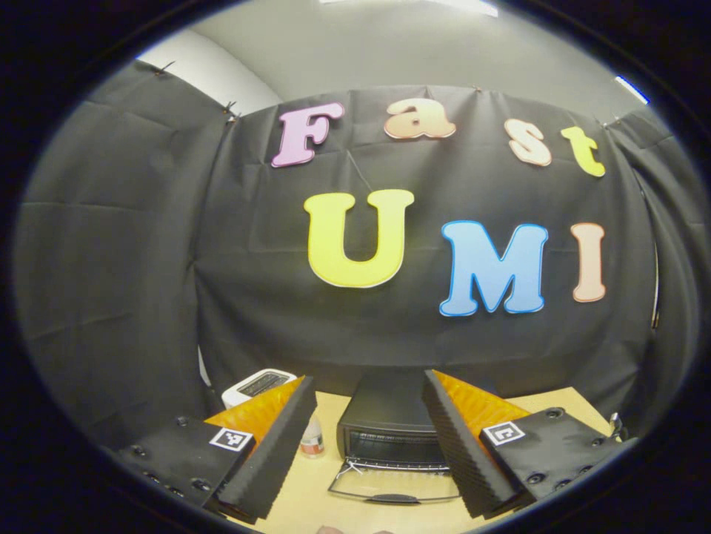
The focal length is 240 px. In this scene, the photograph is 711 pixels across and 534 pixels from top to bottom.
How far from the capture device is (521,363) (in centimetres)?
57.8

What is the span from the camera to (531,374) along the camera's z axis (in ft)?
1.86

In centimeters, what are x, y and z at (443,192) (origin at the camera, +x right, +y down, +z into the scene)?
(26.6, -26.0, 65.7)

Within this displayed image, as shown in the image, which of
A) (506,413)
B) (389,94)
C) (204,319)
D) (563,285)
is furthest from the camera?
(204,319)

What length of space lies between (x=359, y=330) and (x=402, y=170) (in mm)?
584

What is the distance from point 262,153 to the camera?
0.81 metres

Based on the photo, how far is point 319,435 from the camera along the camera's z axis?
0.38 metres

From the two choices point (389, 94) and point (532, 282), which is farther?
point (389, 94)

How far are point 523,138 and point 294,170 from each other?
86.4 centimetres

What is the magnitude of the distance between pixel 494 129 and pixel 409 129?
31.3cm

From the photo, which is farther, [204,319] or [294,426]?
[204,319]

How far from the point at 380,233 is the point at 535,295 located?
54.5cm

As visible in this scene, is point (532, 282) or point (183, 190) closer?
point (532, 282)

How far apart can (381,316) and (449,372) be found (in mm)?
311

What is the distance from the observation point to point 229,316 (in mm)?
817

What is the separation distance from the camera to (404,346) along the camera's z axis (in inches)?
26.55

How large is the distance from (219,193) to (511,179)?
3.612 ft

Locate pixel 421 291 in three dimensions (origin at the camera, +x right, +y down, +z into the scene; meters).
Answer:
(0.190, 0.082, 0.666)

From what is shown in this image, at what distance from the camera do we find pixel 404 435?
1.055ft

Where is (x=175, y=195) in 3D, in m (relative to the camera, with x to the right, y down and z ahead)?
(-0.695, -0.316, 0.676)

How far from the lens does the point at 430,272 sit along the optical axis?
2.168 ft

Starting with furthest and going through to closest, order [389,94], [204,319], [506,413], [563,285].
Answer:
[204,319] > [389,94] > [563,285] > [506,413]

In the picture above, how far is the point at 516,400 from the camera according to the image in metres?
0.56
